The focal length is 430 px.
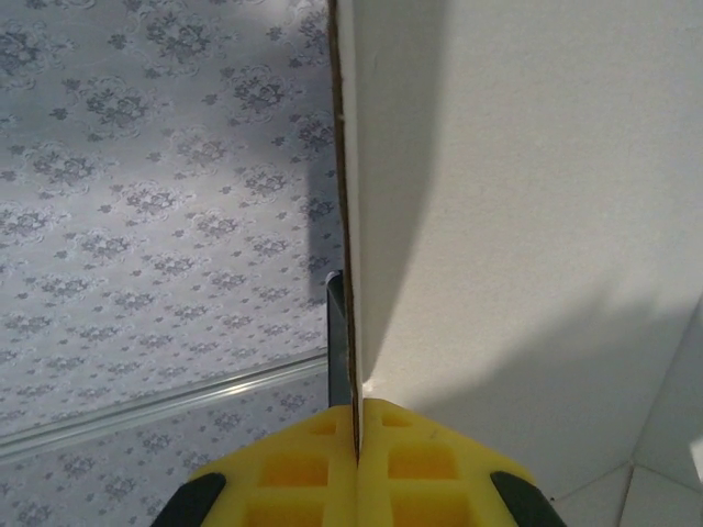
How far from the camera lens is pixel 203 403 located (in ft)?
2.768

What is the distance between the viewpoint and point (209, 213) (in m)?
0.522

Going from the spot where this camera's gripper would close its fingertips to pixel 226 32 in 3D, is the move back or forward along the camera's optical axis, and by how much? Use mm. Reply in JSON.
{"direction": "forward", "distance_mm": 277}

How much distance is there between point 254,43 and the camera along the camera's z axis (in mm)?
385

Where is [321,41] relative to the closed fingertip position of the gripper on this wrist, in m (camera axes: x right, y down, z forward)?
(-0.031, -0.246, 0.310)

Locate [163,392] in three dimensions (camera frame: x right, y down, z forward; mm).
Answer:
(-365, 247, 819)

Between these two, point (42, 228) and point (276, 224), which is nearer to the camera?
point (42, 228)

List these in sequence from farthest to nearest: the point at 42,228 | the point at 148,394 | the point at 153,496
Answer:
the point at 148,394 → the point at 153,496 → the point at 42,228

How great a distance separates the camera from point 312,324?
2.677 ft

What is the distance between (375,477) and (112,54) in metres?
0.411

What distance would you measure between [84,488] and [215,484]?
888mm

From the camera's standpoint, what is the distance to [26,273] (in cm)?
49.7

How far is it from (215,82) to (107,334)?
0.430 metres

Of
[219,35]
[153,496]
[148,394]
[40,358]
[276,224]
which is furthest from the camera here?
[148,394]

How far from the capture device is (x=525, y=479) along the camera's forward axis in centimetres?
6.2

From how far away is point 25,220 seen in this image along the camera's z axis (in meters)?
0.445

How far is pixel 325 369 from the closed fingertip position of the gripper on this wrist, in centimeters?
83.4

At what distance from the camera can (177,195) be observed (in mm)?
486

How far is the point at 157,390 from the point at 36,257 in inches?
16.10

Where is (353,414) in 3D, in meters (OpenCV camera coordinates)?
(0.000, 0.029, 0.082)

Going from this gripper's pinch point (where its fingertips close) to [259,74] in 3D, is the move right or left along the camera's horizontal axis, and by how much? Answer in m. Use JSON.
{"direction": "left", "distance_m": 0.090}

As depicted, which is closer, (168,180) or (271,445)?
(271,445)

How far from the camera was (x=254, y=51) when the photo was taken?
390mm

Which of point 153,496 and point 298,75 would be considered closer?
point 298,75

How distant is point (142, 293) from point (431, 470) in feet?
1.975

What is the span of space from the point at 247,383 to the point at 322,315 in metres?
0.224

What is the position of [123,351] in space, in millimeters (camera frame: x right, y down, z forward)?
(-366, 140, 680)
